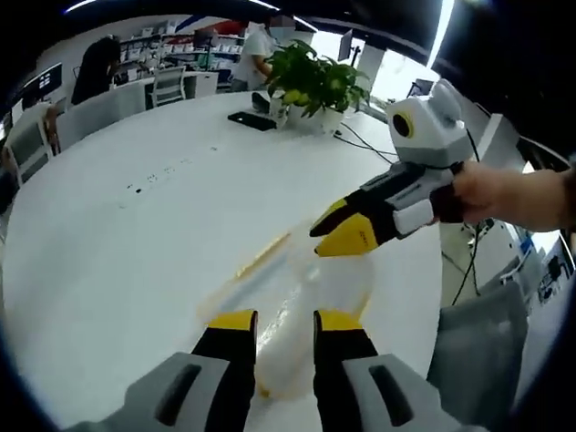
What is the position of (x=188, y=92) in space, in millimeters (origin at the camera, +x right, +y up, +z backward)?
(-1632, 2052, -2386)

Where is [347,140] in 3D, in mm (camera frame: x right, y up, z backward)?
(236, 299, -700)

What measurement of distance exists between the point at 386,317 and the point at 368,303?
0.04 meters

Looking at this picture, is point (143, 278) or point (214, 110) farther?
point (214, 110)

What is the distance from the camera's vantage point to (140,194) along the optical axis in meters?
0.28

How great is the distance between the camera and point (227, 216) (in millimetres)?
290

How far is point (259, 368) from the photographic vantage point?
6.03 inches

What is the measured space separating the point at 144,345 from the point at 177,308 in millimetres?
66

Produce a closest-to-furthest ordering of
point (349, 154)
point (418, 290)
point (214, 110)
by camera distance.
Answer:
point (418, 290), point (349, 154), point (214, 110)

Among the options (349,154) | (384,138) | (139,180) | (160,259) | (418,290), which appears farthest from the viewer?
(384,138)

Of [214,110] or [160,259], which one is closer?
[160,259]

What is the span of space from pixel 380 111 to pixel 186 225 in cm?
350.8

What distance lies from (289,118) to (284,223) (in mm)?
487

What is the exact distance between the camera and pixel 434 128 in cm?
10.7

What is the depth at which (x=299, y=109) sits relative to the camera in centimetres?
58.6

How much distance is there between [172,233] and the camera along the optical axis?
0.794 ft

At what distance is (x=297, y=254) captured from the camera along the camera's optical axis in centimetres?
27.1

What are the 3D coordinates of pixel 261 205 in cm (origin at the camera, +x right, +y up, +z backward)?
(-4.6, 1.8, -32.5)

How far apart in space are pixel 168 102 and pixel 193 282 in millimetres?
3162

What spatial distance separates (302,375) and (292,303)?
0.299ft

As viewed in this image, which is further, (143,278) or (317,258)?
(317,258)

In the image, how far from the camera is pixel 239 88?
3.852 feet

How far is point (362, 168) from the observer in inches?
21.45
